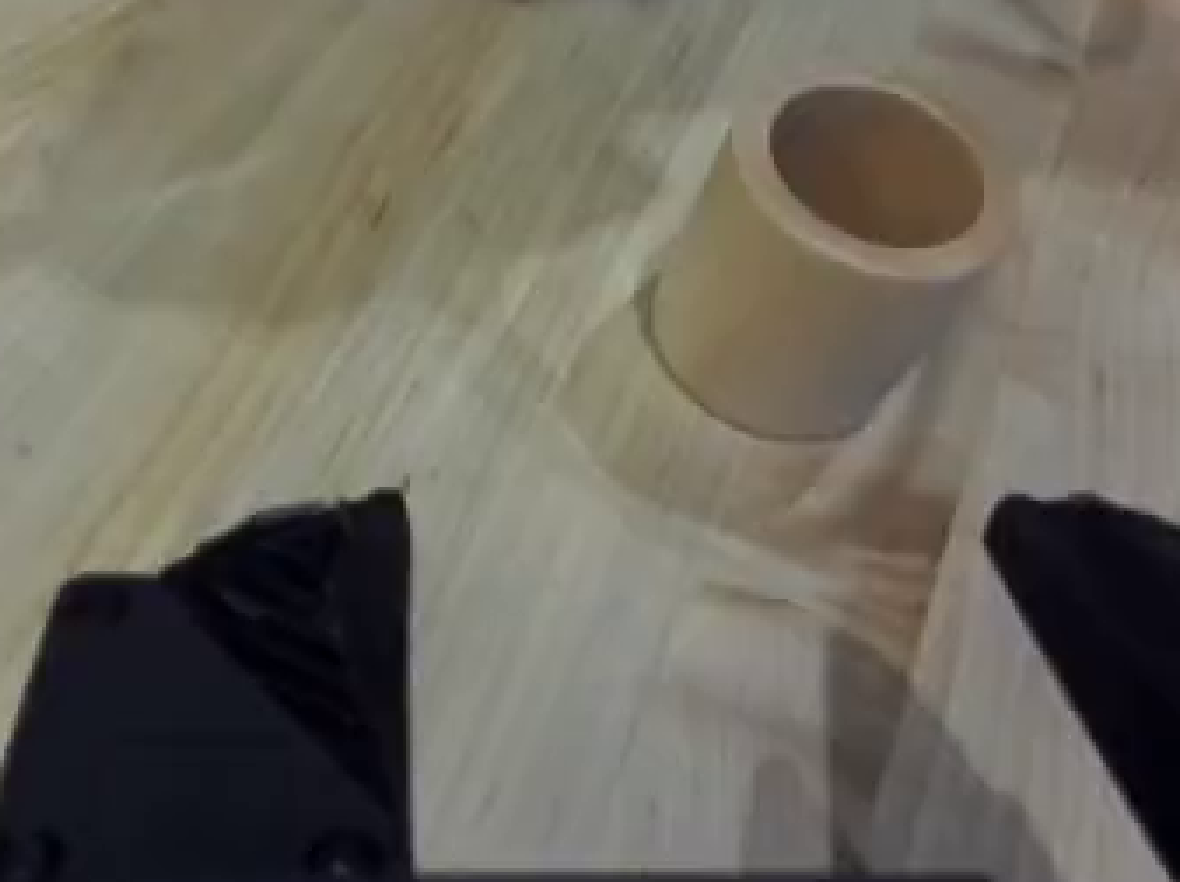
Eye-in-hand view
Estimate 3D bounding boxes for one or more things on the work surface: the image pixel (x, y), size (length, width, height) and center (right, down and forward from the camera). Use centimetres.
tan cylindrical cup: [838, 232]; [5.9, 5.3, 5.7]; [4.8, -3.7, 28.3] cm

